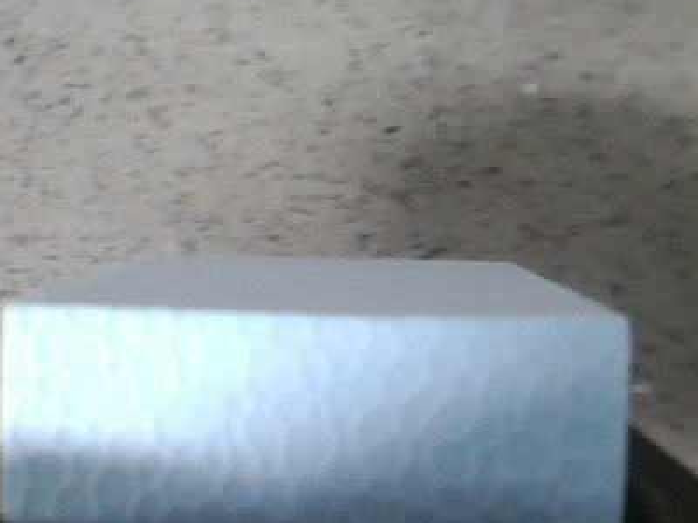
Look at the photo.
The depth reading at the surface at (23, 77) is 22 centimetres.
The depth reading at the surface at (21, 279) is 23 centimetres.
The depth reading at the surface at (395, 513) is 8 centimetres.
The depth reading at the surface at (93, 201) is 22 centimetres.
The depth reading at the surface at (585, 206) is 21 centimetres.
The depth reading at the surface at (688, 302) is 21 centimetres.
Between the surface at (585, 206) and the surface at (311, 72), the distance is 7 centimetres.
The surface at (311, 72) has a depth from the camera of 21 centimetres.
